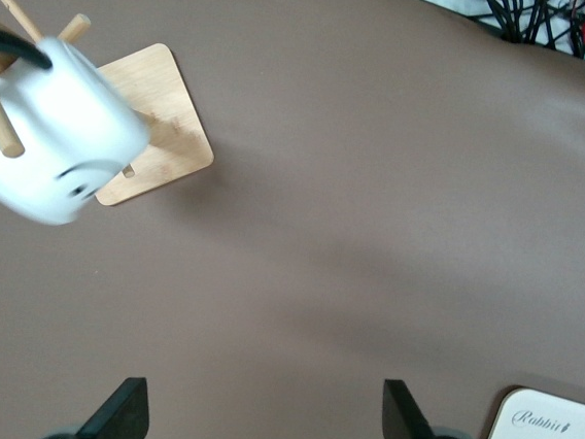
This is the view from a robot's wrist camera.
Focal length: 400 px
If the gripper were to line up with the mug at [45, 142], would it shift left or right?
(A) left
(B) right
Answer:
(A) left
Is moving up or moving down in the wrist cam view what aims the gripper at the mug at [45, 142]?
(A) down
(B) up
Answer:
(B) up
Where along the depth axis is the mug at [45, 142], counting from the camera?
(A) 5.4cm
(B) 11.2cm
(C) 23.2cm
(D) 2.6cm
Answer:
(C) 23.2cm
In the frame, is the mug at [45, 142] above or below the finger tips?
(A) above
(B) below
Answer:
(A) above
